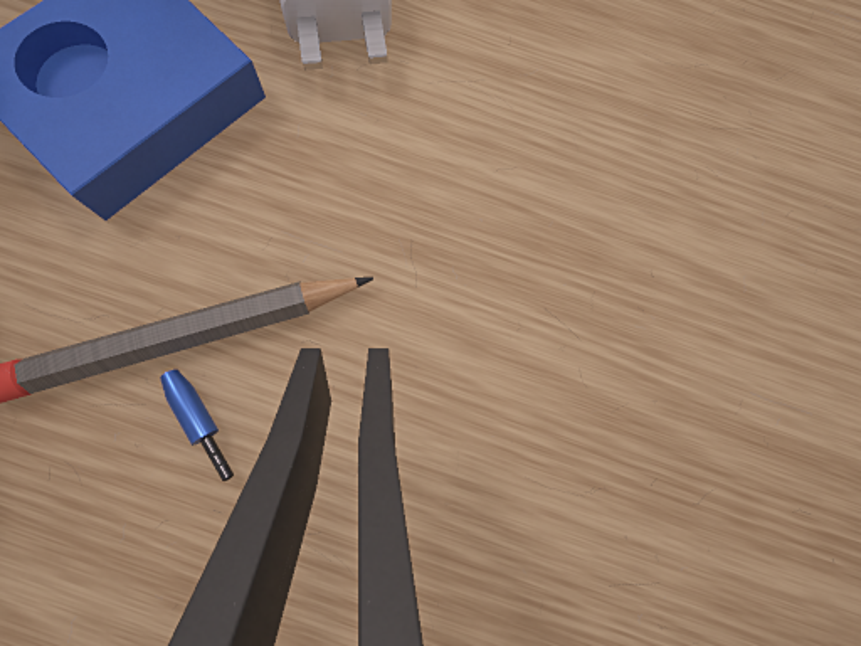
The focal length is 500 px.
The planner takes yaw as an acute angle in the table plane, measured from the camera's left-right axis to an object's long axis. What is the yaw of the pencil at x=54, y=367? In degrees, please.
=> 18°
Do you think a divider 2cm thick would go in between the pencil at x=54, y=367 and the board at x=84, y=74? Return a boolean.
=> true
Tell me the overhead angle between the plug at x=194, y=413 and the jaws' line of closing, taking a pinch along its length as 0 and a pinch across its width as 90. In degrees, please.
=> 57°
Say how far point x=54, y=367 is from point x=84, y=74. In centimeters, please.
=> 10cm
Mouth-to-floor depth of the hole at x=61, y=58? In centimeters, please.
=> 1cm
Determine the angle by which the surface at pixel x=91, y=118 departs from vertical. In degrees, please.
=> 90°
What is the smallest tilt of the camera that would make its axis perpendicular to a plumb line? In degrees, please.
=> 77°
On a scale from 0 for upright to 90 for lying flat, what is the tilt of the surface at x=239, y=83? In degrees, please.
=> 0°
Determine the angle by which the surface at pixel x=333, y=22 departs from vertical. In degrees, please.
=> 0°
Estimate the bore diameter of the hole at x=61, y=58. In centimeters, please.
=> 3cm
